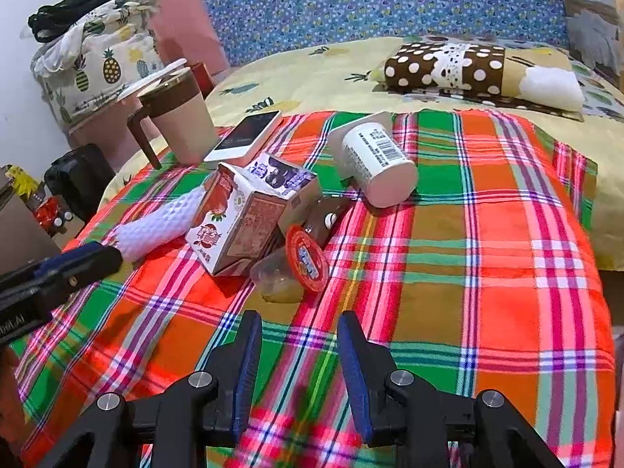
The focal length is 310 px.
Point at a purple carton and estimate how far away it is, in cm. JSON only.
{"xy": [286, 178], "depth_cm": 25.1}
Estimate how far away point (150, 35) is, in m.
0.928
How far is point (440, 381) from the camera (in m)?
0.141
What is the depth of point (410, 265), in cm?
20.0
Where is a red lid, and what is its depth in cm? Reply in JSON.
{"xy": [298, 266], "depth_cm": 18.5}
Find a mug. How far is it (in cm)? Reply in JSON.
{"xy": [181, 123], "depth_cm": 38.5}
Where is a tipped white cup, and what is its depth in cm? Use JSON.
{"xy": [376, 161], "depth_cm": 22.3}
